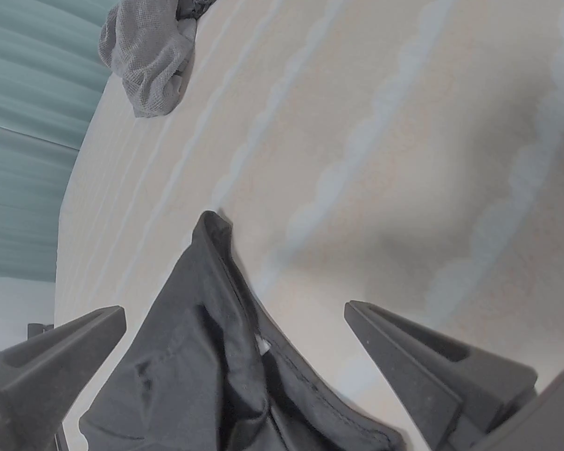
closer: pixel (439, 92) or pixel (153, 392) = Pixel (439, 92)
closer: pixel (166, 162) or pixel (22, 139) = Pixel (166, 162)
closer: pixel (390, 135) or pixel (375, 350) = Pixel (375, 350)
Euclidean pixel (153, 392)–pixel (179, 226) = 0.159 meters
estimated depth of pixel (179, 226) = 0.214 meters
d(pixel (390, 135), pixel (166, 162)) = 0.234 meters
